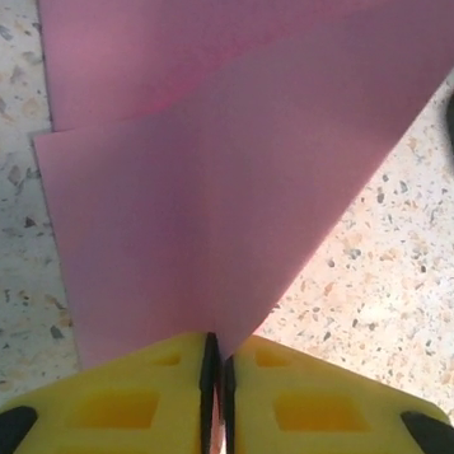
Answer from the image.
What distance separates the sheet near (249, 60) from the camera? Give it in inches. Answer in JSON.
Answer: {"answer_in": 5.0}
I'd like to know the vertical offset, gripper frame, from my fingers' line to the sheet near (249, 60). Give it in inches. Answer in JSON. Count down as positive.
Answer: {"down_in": -1.6}
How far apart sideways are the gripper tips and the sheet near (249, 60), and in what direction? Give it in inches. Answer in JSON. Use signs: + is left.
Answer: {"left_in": -0.3}
